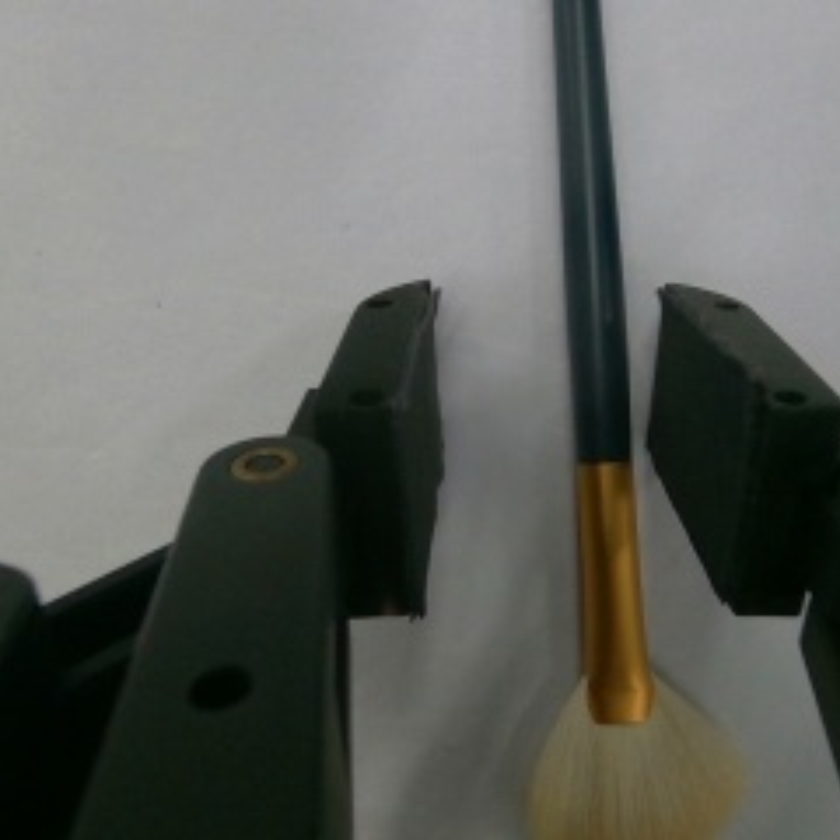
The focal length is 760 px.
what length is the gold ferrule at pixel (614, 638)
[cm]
Around 3.6 centimeters
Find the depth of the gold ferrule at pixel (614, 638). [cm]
Around 10.5 centimeters
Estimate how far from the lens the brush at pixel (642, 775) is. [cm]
Around 10.7 centimeters
